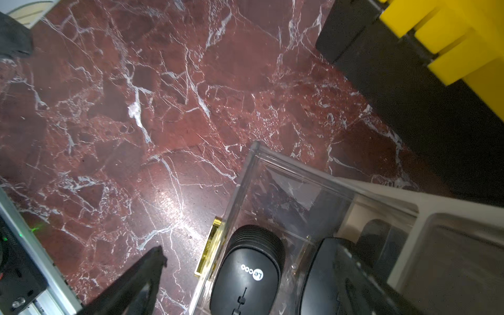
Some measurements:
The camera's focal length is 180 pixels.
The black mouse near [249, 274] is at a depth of 17 cm.
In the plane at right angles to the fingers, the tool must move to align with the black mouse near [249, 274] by 0 cm to the right and 8 cm down.
